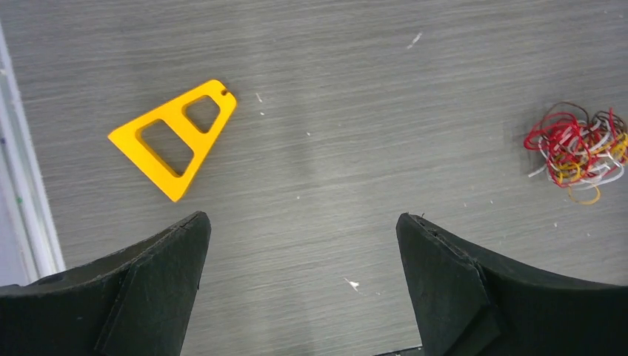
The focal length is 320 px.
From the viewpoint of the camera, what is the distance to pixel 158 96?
34.1cm

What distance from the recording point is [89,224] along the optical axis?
35.1cm

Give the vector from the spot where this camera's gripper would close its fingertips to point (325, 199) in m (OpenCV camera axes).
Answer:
(0.017, 0.005, 0.224)

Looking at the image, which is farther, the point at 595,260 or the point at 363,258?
the point at 595,260

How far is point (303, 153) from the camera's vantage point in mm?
365

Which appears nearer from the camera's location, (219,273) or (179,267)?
(179,267)

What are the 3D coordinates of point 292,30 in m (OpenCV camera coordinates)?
(-0.023, -0.161, 0.347)

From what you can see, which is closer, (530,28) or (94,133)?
(94,133)

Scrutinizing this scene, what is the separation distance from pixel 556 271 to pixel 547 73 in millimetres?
254

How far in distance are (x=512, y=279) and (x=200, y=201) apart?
338mm

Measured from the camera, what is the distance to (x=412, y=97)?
14.51 inches

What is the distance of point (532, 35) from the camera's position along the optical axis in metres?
0.373

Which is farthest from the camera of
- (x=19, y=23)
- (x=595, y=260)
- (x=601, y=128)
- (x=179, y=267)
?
(x=595, y=260)

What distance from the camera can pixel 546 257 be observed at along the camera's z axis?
0.412 metres

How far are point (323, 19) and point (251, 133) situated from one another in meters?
0.147

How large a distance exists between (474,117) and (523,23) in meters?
0.122

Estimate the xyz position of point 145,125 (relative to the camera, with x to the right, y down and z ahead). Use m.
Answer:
(-0.176, -0.055, 0.332)

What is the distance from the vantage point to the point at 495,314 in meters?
0.073

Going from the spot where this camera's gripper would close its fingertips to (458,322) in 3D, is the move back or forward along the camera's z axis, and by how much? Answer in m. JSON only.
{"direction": "back", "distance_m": 0.059}

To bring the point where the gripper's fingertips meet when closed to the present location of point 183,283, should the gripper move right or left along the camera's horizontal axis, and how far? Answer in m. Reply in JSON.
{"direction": "left", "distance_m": 0.044}

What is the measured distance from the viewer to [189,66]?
0.341 meters

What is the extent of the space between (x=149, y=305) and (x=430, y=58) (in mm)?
371

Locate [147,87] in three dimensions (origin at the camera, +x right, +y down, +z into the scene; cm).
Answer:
(-17.7, -9.7, 33.9)

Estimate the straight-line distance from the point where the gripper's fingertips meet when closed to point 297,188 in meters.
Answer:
0.220

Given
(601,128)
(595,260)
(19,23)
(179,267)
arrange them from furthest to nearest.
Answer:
1. (595,260)
2. (601,128)
3. (19,23)
4. (179,267)

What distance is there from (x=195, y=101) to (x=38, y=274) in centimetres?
27.5

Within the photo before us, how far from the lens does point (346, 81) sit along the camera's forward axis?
35.9cm
